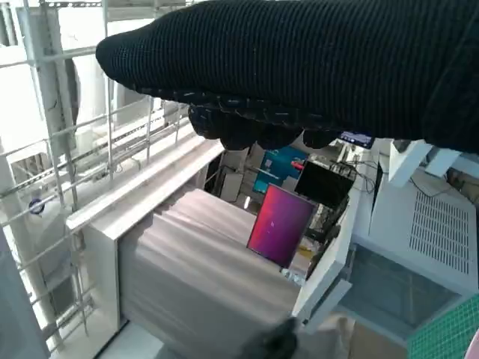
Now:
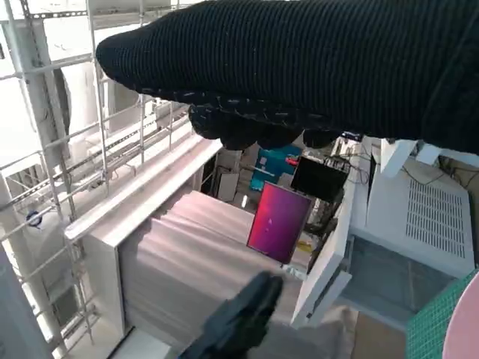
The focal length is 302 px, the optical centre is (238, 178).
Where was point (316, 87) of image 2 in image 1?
on the gripper
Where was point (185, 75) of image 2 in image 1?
on the gripper
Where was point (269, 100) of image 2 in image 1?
on the gripper
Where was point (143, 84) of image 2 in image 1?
on the gripper
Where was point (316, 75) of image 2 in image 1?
on the gripper
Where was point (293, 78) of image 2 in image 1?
on the gripper
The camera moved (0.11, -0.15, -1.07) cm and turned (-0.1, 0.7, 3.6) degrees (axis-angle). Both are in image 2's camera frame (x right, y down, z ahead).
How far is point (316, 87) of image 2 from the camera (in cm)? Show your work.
In image 1: it moves with the camera, so can't triangulate
Estimated depth ≈ 6.5 cm
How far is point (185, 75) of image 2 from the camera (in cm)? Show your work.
In image 1: it moves with the camera, so can't triangulate
Estimated depth ≈ 7.5 cm
